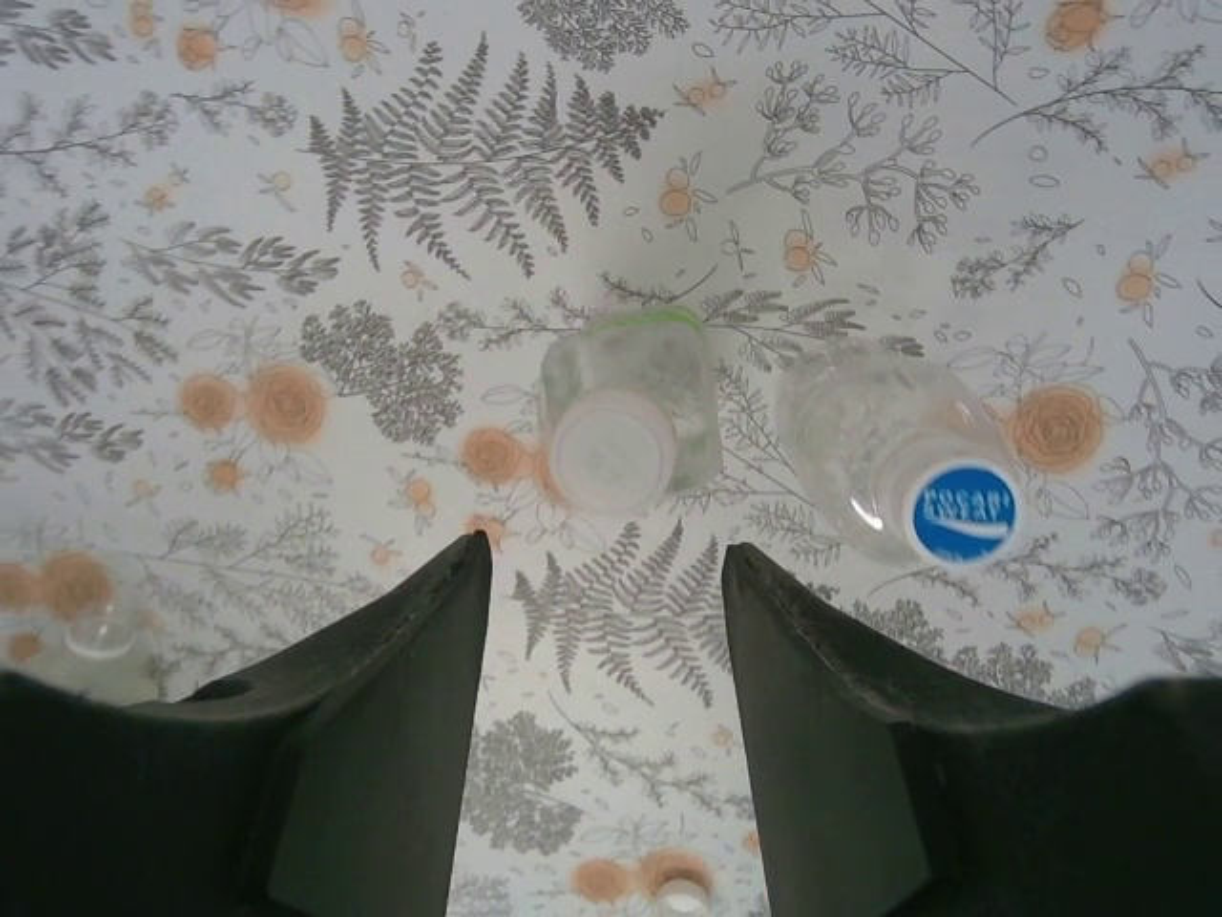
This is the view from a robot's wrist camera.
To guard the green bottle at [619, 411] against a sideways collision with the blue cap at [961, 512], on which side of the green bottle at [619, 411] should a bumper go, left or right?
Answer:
right
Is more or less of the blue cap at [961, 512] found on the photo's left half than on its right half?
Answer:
less
